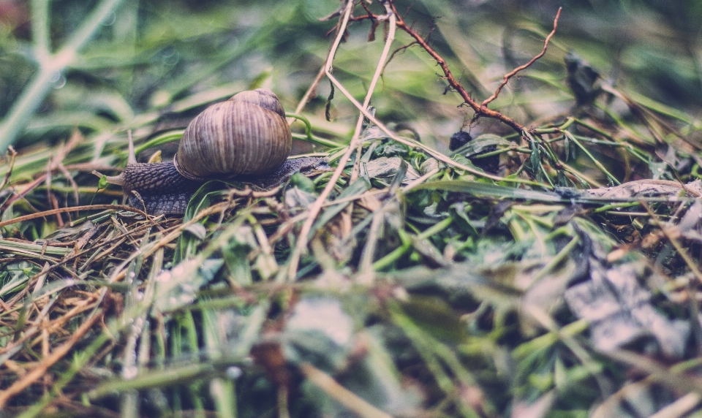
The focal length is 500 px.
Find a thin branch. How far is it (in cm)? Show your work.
Pixel: (526, 65)
Edges: (481, 106), (562, 8)
Size in the image = √((562 - 481)² + (106 - 8)²) = 127 px
Physical size ≈ 4.4 cm
Distance from the camera = focal length · physical size / size in the image = 500 · 4.4 / 127 = 17.3 cm
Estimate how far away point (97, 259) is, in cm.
15.8
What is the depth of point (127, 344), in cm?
12.8
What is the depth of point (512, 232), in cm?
14.5
